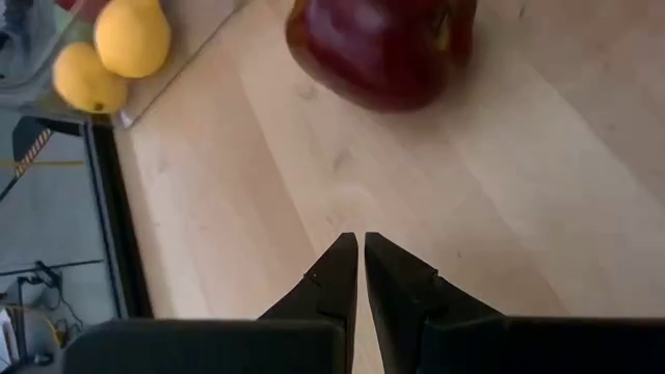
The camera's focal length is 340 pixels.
From the end effector fingertips to the dark red apple at column 366, row 46 it is 74 mm.
